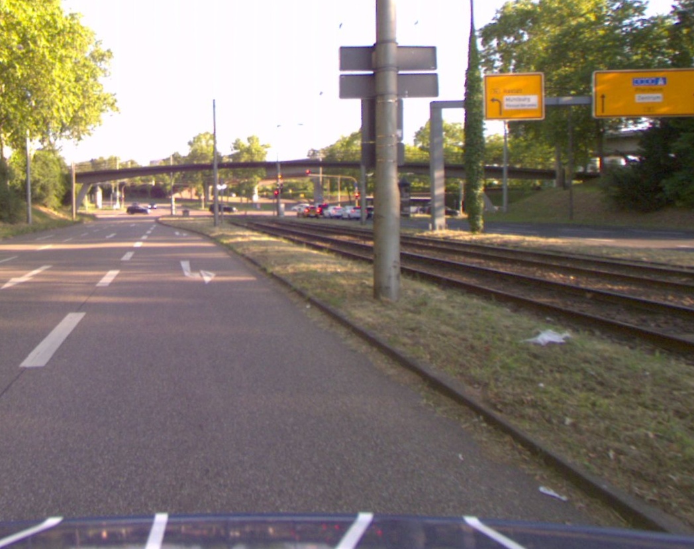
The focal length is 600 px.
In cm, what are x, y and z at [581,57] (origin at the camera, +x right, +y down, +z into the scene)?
(1608, -1621, 5051)

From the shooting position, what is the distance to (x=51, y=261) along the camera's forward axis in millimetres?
17185

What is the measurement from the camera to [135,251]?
2087 cm

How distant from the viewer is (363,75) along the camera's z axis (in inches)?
338

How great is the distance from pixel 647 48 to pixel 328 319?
43511 mm

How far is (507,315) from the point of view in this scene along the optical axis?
32.4ft

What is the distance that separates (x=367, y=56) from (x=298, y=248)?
1220 cm

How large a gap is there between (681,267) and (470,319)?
8.90 m

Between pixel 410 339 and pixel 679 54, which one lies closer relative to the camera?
pixel 410 339

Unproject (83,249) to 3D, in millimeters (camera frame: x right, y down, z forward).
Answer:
(-10218, -834, 21758)

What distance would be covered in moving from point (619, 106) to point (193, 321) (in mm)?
26276

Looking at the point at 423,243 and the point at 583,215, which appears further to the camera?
the point at 583,215

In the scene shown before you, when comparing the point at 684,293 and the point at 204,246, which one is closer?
the point at 684,293

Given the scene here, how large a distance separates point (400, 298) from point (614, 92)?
23.6 metres

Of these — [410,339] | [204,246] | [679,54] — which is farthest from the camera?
[679,54]

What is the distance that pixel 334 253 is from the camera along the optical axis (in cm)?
1915

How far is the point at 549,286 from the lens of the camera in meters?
13.2

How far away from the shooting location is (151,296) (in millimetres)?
10670

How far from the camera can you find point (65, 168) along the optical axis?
2456 inches

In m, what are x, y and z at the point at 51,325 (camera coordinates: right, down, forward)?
(-4.18, 0.78, 7.90)

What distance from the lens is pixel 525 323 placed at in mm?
9440

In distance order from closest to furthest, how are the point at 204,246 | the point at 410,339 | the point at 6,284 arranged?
the point at 410,339, the point at 6,284, the point at 204,246

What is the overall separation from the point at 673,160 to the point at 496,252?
99.2 feet
